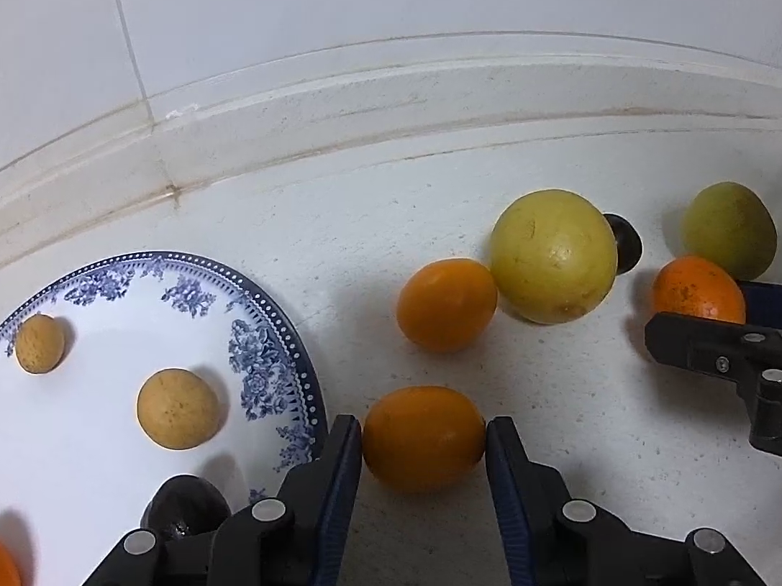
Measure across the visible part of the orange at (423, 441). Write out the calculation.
Actual span ≈ 2.9 cm
Edges: (423, 386), (423, 492)
Span in the image = 492 - 386 = 106 px
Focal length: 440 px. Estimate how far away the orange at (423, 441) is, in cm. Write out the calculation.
Depth = focal length · actual span / span in the image = 440 · 2.9 / 106 = 12.0 cm
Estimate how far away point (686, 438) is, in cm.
13.5
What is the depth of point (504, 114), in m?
0.275
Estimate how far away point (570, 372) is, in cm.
15.5
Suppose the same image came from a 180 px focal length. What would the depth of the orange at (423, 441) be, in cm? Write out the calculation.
Depth = focal length · actual span / span in the image = 180 · 2.9 / 106 = 4.9 cm
